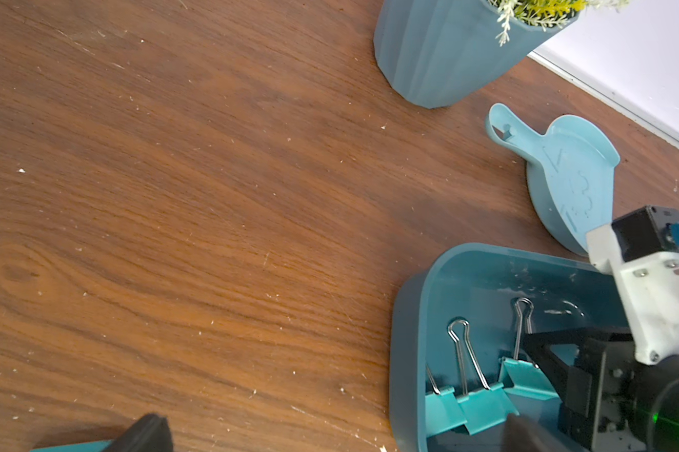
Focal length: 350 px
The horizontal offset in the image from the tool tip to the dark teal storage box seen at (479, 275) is 5 in to the right.
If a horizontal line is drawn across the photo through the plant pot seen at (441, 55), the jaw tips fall below it.
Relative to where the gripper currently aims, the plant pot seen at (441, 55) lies 3 in to the right and 3 in up.
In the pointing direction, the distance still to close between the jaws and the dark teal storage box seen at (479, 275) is 7 in.
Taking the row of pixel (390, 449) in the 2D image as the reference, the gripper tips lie above it.
